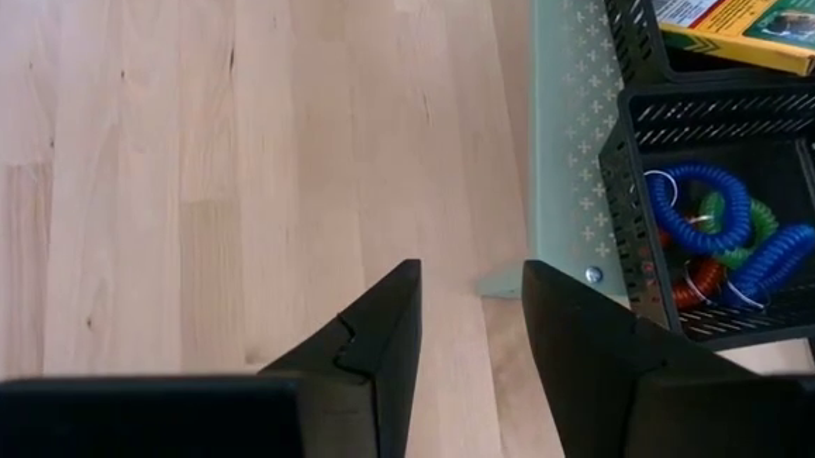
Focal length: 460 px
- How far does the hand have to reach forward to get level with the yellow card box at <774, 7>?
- about 0.143 m
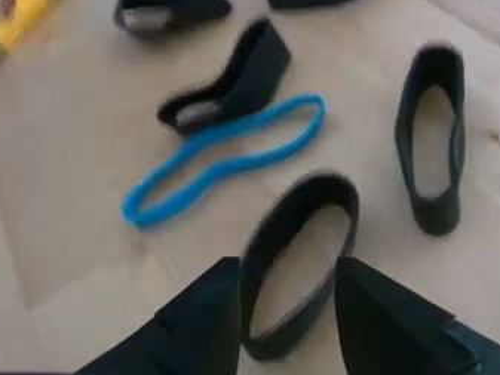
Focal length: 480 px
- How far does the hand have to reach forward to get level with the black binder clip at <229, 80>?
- about 0.082 m
